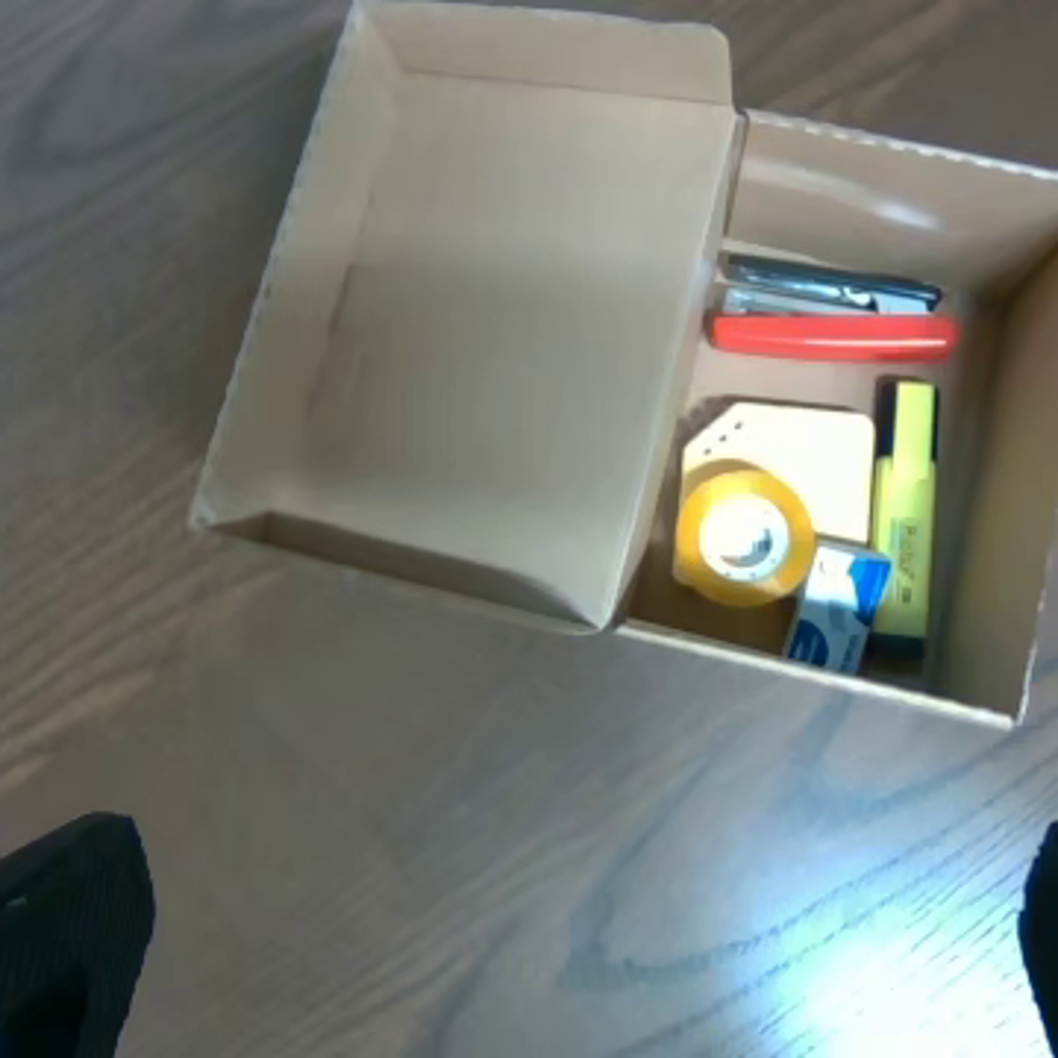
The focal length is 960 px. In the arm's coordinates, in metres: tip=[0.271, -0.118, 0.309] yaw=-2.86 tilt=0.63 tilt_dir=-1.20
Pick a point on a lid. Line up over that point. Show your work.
Lid: at (462, 365)
Where the gripper would land: (621, 736)
Gap right in the picture ≈ -0.053 m
Gap up in the picture ≈ 0.130 m
Picture right, in the arm's axes = (cos(yaw), sin(yaw)) = (cos(-2.86), sin(-2.86)) = (-0.961, -0.278)
Picture up, in the arm's axes = (-sin(yaw), cos(yaw)) = (0.278, -0.961)
Move = gap right × picture right + gap up × picture up = -0.053 × (-0.961, -0.278) + 0.130 × (0.278, -0.961) = (0.087, -0.110) m
Goal = tip + move = (0.271, -0.118) + (0.087, -0.110) = (0.358, -0.228) m
Length of the move = √(0.087² + (-0.110)²) = 0.140 m
Already lined up (within 0.02 m)? 0.140 ≥ 0.02, so no
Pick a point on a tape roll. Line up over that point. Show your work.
Tape roll: at (742, 527)
Where the gripper would land: (621, 736)
Gap right in the picture ≈ 0.050 m
Gap up in the picture ≈ 0.087 m
Picture right, in the arm's axes = (cos(yaw), sin(yaw)) = (cos(-2.86), sin(-2.86)) = (-0.961, -0.278)
Picture up, in the arm's axes = (-sin(yaw), cos(yaw)) = (0.278, -0.961)
Move = gap right × picture right + gap up × picture up = 0.050 × (-0.961, -0.278) + 0.087 × (0.278, -0.961) = (-0.024, -0.098) m
Goal = tip + move = (0.271, -0.118) + (-0.024, -0.098) = (0.247, -0.216) m
Length of the move = √((-0.024)² + (-0.098)²) = 0.101 m
Already lined up (within 0.02 m)? 0.101 ≥ 0.02, so no
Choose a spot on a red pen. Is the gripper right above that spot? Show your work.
Red pen: at (847, 339)
Where the gripper would land: (621, 736)
Gap right in the picture ≈ 0.098 m
Gap up in the picture ≈ 0.168 m
Picture right, in the arm's axes = (cos(yaw), sin(yaw)) = (cos(-2.86), sin(-2.86)) = (-0.961, -0.278)
Picture up, in the arm's axes = (-sin(yaw), cos(yaw)) = (0.278, -0.961)
Move = gap right × picture right + gap up × picture up = 0.098 × (-0.961, -0.278) + 0.168 × (0.278, -0.961) = (-0.047, -0.189) m
Goal = tip + move = (0.271, -0.118) + (-0.047, -0.189) = (0.224, -0.307) m
Length of the move = √((-0.047)² + (-0.189)²) = 0.195 m
Lined up (within 0.02 m)? 0.195 ≥ 0.02, so no
